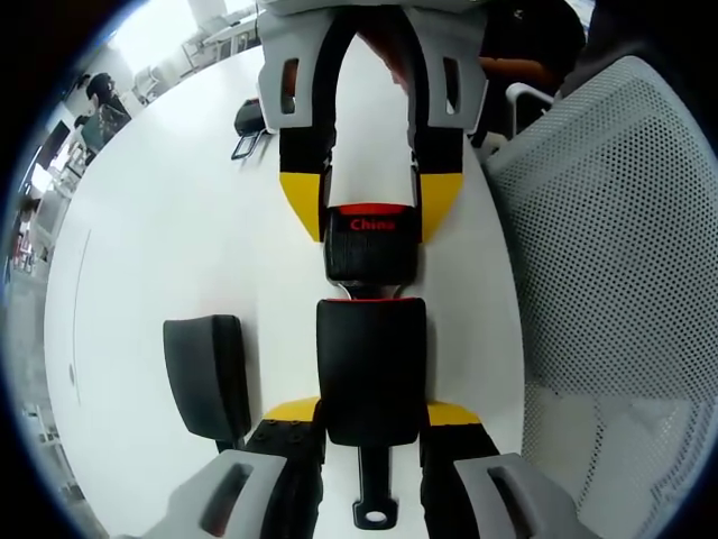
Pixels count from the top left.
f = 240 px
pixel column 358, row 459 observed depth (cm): 10.6
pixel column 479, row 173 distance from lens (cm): 15.8
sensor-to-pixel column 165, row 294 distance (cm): 14.0
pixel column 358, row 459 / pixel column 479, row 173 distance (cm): 21.3
